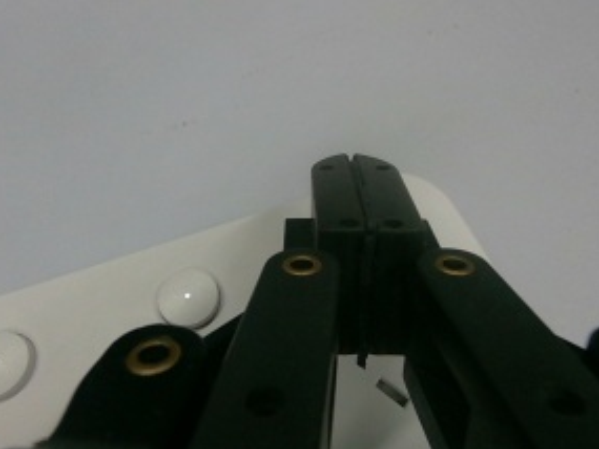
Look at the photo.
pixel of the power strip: (x=83, y=319)
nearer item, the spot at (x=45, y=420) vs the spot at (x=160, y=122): The spot at (x=45, y=420).
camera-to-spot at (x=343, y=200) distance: 91 mm.
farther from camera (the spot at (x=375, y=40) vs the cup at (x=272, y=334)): Cup not found.
